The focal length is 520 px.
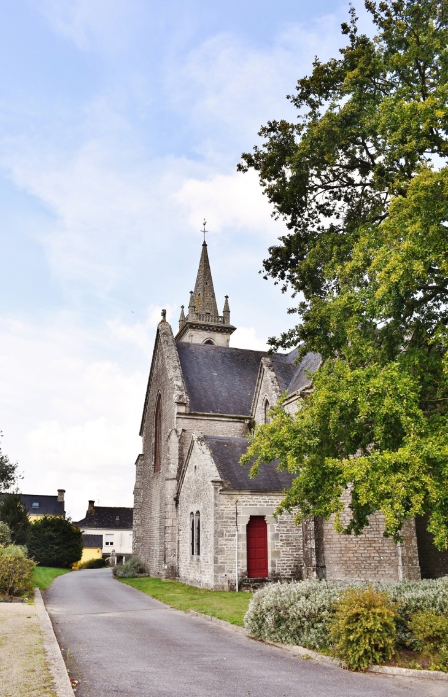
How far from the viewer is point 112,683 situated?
694cm

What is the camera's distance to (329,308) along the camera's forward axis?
39.3 feet

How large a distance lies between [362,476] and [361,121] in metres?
8.88

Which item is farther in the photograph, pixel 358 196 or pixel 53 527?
pixel 53 527

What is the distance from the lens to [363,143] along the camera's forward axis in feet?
46.5

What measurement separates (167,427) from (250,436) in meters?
15.3

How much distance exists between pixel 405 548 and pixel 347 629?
9080 millimetres

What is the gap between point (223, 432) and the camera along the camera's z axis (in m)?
27.8

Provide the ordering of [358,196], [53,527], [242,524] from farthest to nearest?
[53,527]
[242,524]
[358,196]

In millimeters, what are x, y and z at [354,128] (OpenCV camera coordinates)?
(3287, -5537, 13227)

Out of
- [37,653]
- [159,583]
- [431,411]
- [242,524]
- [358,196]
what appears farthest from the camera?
[159,583]

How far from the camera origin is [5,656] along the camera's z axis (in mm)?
7773

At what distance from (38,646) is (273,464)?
1466cm

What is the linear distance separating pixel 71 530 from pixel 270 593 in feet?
115

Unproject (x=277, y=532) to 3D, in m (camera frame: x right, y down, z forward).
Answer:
(2.05, 7.04, 20.08)

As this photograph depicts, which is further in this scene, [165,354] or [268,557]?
[165,354]

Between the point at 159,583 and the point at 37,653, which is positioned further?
the point at 159,583

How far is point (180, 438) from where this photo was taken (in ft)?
86.7

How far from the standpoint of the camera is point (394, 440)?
34.1 ft

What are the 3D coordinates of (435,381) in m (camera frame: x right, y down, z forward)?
(4.47, 0.69, 11.09)

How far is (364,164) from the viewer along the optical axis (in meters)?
14.5

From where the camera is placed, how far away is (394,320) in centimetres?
1116

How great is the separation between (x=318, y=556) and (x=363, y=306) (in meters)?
11.1
